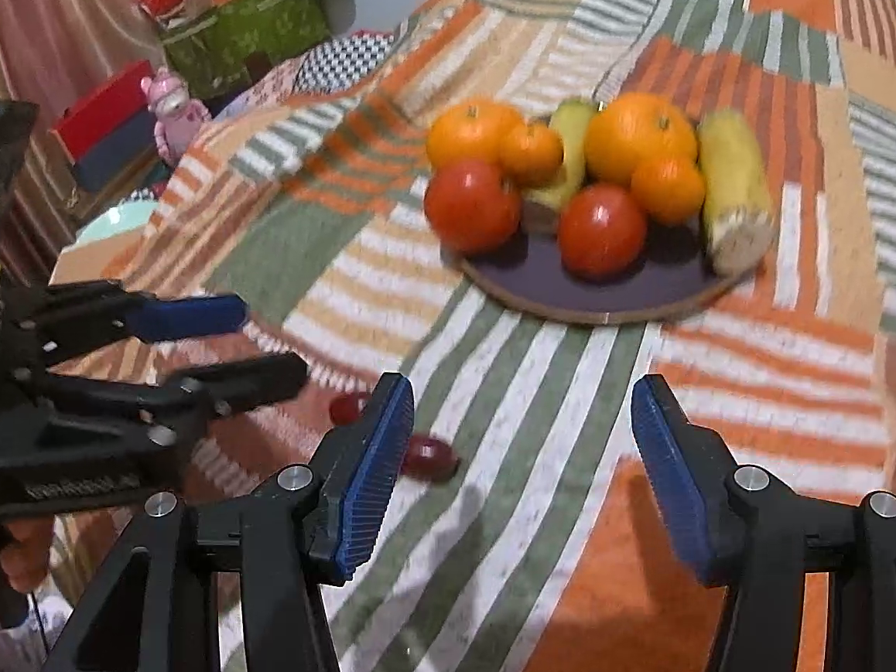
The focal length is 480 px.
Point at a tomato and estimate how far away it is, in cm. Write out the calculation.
Pixel: (603, 226)
Edges: (597, 279), (607, 184)
Apparent size = √((607 − 597)² + (279 − 184)²) = 96 px
True size ≈ 4.7 cm
Depth = focal length × true size ÷ apparent size = 480 × 4.7 ÷ 96 = 23.5 cm
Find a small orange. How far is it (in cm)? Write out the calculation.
Pixel: (668, 184)
Edges: (649, 159), (690, 218)
Apparent size = √((690 − 649)² + (218 − 159)²) = 72 px
True size ≈ 3.5 cm
Depth = focal length × true size ÷ apparent size = 480 × 3.5 ÷ 72 = 23.3 cm
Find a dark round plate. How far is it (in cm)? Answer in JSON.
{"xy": [672, 282], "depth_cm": 22.9}
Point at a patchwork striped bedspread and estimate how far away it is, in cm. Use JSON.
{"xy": [522, 614], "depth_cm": 12.7}
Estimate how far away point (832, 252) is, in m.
0.228
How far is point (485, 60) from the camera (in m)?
0.433
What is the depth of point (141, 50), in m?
1.085
